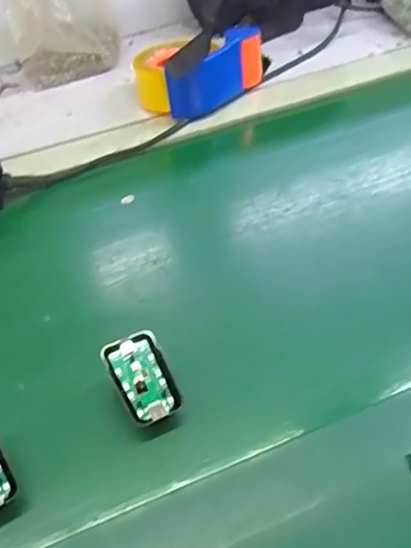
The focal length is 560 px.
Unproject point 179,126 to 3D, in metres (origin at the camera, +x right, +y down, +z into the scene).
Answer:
(-0.033, -0.175, 0.705)

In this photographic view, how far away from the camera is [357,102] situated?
2.590ft

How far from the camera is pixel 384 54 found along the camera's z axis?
82.5 centimetres

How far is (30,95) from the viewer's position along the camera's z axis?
771 millimetres

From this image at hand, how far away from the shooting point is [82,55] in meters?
0.786

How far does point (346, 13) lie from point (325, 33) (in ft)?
0.174

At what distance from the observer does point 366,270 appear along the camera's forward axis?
639 mm

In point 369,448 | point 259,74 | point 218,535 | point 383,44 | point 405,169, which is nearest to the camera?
point 218,535

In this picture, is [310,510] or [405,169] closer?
[310,510]

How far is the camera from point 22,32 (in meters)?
0.724

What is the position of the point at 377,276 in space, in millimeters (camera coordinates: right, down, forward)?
(190, 6, 637)

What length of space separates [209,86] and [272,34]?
8.42 inches

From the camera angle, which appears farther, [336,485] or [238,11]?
[238,11]

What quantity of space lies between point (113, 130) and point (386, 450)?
0.481m

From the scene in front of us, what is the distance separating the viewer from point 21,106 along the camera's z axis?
75.0 centimetres

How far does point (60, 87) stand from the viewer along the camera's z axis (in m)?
0.783

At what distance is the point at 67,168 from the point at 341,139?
37.0 centimetres

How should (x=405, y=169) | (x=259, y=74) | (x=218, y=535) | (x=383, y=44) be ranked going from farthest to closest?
(x=383, y=44)
(x=259, y=74)
(x=405, y=169)
(x=218, y=535)

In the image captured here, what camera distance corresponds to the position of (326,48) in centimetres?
85.4

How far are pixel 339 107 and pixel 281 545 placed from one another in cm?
60.0

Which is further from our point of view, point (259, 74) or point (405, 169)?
point (259, 74)

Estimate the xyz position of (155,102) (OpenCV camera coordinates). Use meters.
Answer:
(-0.062, -0.206, 0.715)

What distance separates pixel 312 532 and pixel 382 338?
33.7 cm
